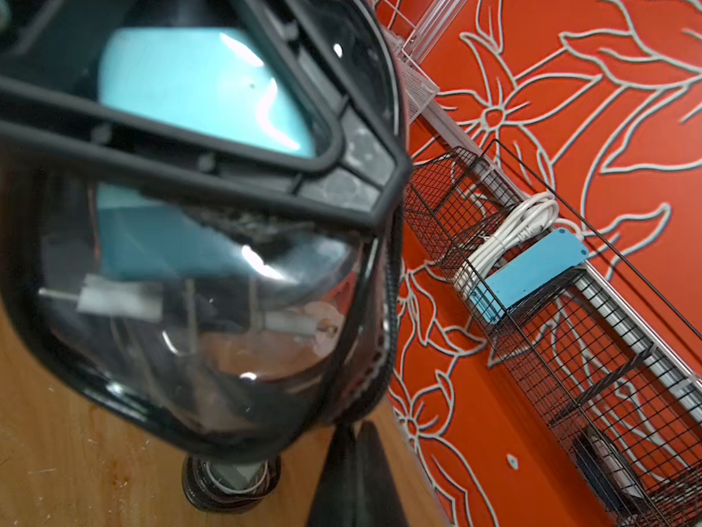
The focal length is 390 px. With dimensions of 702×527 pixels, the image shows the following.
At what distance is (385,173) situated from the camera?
0.068m

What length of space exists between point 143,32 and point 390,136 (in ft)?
0.146

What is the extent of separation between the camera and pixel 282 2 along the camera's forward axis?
62 mm

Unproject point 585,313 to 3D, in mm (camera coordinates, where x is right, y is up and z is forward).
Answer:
(329, -63, 555)

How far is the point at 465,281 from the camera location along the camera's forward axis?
51.7cm

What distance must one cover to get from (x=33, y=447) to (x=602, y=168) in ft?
2.401

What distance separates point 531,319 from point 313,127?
0.592 m

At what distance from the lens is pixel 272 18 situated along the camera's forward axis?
0.205ft

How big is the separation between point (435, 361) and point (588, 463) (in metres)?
0.307

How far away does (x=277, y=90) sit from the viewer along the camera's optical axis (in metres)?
0.066

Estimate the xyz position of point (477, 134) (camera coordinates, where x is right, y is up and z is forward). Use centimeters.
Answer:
(22.5, 21.6, 67.6)

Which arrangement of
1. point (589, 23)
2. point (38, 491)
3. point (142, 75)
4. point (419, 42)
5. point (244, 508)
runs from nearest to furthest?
point (142, 75) → point (38, 491) → point (244, 508) → point (589, 23) → point (419, 42)

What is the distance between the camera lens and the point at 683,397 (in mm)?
462

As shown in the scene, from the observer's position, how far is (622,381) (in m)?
0.529

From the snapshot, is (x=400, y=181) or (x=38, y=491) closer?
(x=400, y=181)

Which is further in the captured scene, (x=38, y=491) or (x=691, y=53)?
(x=691, y=53)

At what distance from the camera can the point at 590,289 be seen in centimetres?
53.0

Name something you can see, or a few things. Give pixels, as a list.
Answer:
- black-rimmed clear oval case (196,354)
